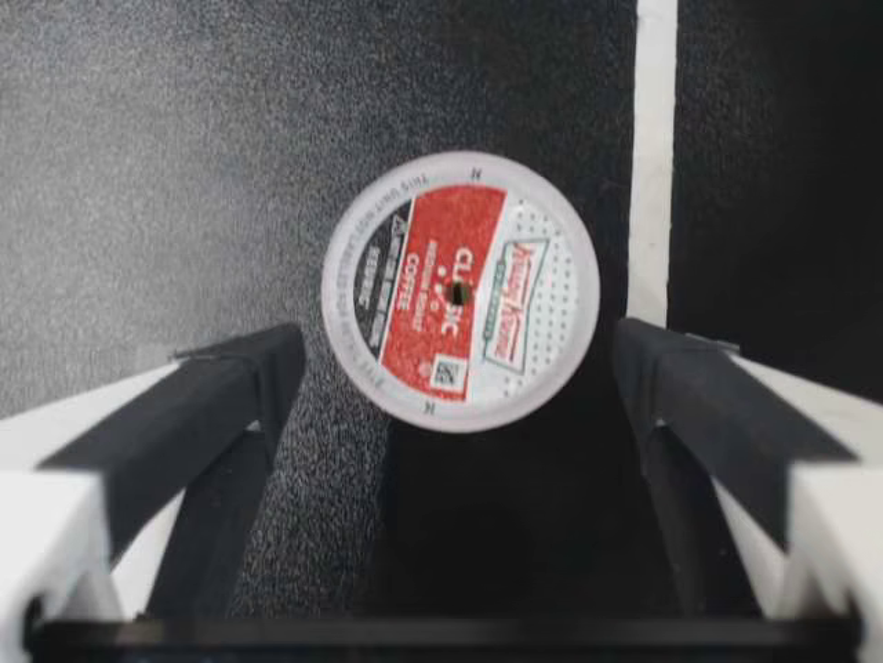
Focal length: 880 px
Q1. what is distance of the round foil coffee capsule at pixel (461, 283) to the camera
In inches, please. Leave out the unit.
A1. 6.5

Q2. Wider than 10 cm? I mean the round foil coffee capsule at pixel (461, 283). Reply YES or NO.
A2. NO

